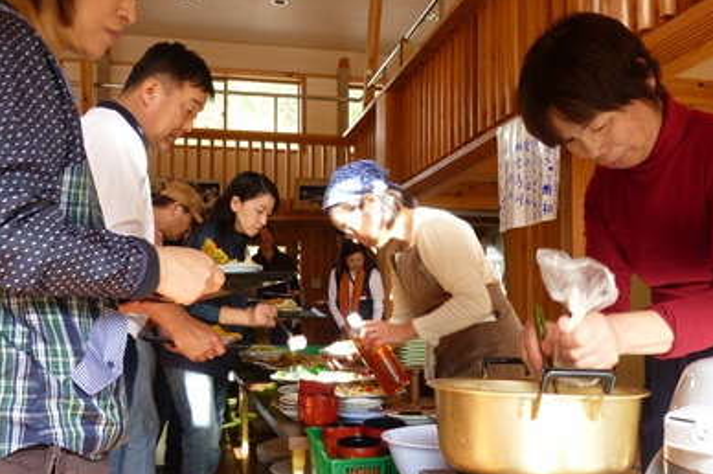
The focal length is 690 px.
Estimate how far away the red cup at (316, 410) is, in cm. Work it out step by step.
Edge pixels: (298, 410), (338, 410)
Actual size ~ 11.1 cm
Size in pixels = 338 - 298 = 40 px
Distance from the camera = focal length * actual size / size in pixels = 690 * 11.1 / 40 = 191.5 cm
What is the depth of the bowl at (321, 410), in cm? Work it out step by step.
Edge pixels: (298, 410), (338, 410)
Actual size ~ 11.2 cm
Size in pixels = 338 - 298 = 40 px
Distance from the camera = focal length * actual size / size in pixels = 690 * 11.2 / 40 = 193.2 cm
